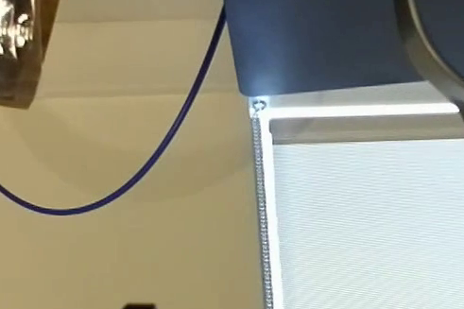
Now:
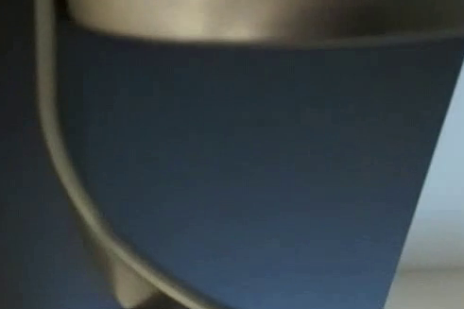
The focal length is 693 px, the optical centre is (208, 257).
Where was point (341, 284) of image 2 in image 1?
out of view
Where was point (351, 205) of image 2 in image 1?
out of view
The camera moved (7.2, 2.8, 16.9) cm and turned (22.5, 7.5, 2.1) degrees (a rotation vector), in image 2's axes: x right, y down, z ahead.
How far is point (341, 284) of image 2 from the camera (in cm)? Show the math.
Match in image 1: out of view, so can't triangulate
Depth ≈ 30.7 cm
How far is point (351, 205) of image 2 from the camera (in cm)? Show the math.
Match in image 1: out of view, so can't triangulate
Depth ≈ 26.5 cm
